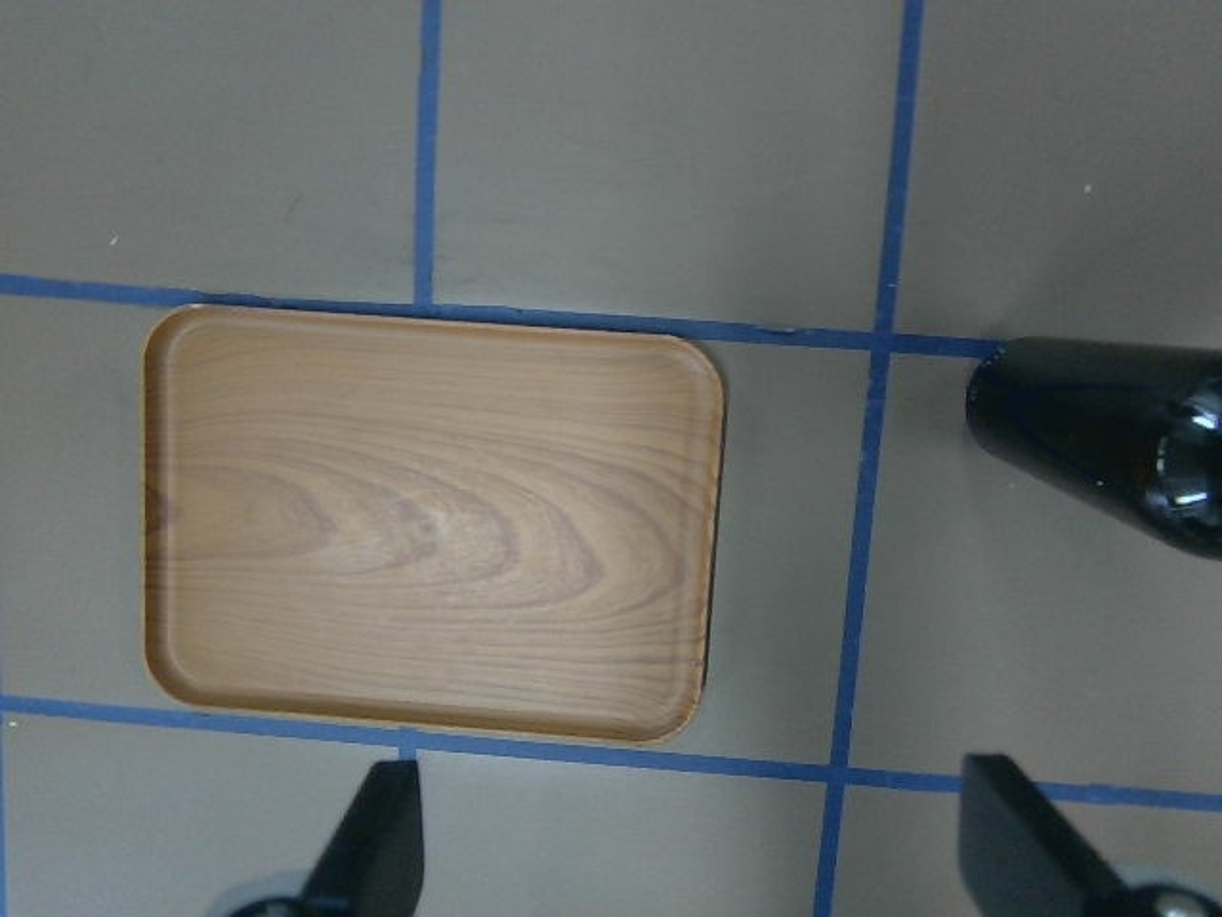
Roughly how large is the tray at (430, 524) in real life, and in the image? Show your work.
True span ≈ 31.2 cm
Edges: (145, 504), (712, 543)
Apparent span = sqrt((712 - 145)^2 + (543 - 504)^2) = 568 px
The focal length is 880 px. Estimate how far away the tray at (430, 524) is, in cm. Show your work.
Distance from the camera = focal length * true span / apparent span = 880 * 31.2 / 568 = 48.3 cm
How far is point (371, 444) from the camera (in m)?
0.478
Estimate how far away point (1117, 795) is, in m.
0.489
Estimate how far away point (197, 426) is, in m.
0.480
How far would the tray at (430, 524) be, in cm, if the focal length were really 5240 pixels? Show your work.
Distance from the camera = focal length * true span / apparent span = 5240 * 31.2 / 568 = 287.8 cm
